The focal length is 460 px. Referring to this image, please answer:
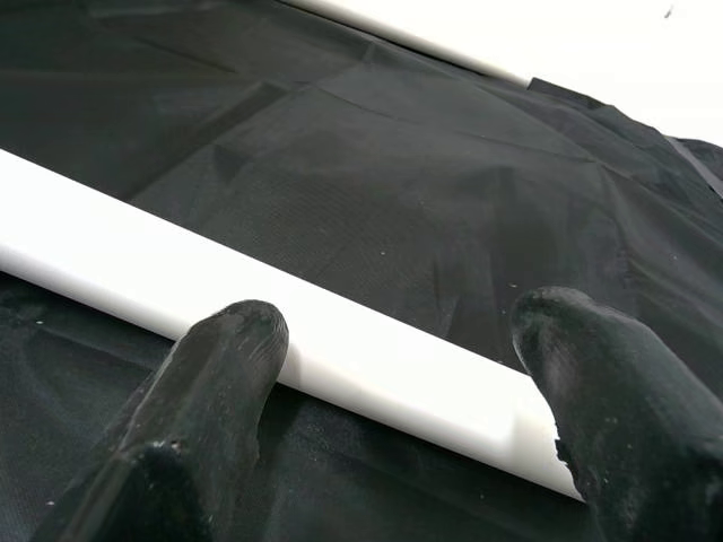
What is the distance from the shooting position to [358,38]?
447 millimetres

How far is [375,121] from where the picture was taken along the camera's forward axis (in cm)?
29.6

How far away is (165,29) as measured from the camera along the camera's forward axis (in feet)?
1.055

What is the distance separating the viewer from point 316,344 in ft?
0.404

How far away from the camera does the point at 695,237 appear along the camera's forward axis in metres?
0.287

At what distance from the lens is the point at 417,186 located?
23.5 cm

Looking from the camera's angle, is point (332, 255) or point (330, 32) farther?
point (330, 32)

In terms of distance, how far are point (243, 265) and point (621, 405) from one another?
0.347ft

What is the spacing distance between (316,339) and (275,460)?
0.033 metres

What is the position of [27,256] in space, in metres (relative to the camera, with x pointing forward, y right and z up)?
(0.122, -0.090, 0.002)

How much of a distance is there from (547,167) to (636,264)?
89mm

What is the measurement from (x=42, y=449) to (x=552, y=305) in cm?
11.8

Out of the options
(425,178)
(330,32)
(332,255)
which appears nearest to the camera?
(332,255)

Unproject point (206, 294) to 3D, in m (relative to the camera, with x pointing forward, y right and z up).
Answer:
(0.125, -0.043, -0.008)

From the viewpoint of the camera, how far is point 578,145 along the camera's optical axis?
36.4 centimetres

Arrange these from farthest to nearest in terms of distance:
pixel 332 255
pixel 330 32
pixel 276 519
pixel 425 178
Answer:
pixel 330 32 → pixel 425 178 → pixel 332 255 → pixel 276 519

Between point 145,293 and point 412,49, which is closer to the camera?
point 145,293

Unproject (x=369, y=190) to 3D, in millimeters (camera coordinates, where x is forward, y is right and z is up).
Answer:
(218, 4, 36)

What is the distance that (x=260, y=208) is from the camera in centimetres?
18.5

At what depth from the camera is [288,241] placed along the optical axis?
0.575ft

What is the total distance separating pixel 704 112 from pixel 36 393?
0.640 meters

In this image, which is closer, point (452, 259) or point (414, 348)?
point (414, 348)

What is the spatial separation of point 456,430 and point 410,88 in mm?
302
